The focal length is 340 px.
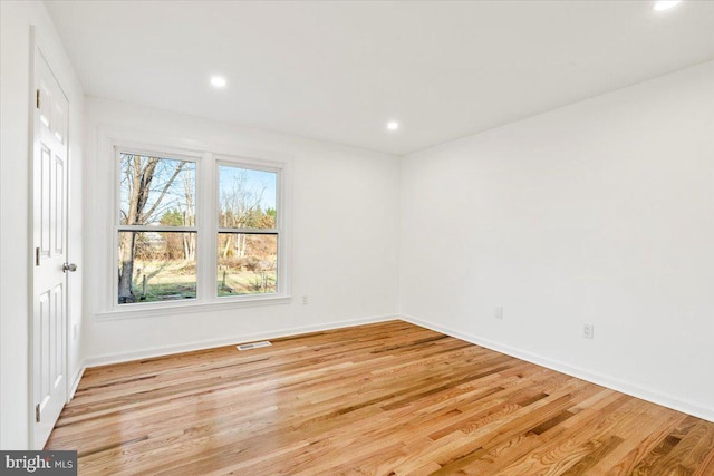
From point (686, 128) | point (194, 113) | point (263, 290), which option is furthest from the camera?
point (263, 290)

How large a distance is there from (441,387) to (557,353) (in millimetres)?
1299

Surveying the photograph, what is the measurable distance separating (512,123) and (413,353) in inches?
106

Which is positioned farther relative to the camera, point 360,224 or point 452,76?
point 360,224

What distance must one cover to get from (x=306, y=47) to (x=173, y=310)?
111 inches

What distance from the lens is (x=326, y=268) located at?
14.6ft

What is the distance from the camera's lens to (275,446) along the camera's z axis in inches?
76.8

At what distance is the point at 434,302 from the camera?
4523mm

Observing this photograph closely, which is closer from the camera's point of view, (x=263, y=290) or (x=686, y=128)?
(x=686, y=128)

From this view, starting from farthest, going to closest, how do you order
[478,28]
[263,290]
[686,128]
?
[263,290] > [686,128] > [478,28]

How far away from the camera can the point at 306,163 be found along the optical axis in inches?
168

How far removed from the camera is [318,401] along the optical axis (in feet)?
8.13

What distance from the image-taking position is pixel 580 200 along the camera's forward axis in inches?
120

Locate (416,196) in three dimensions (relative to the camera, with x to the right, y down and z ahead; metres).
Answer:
(0.86, -0.60, 4.84)

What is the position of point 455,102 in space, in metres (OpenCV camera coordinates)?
(0.92, -1.27, 3.13)

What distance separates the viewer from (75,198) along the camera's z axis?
105 inches

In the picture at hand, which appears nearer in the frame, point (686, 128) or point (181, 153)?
point (686, 128)

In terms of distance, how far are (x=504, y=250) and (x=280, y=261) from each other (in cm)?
263

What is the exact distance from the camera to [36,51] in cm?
168

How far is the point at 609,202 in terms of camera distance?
112 inches

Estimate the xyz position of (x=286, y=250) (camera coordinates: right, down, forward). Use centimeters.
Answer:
(-87, 15, 413)

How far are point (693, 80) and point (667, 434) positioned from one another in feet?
8.06

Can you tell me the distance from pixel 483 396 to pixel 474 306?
151 centimetres
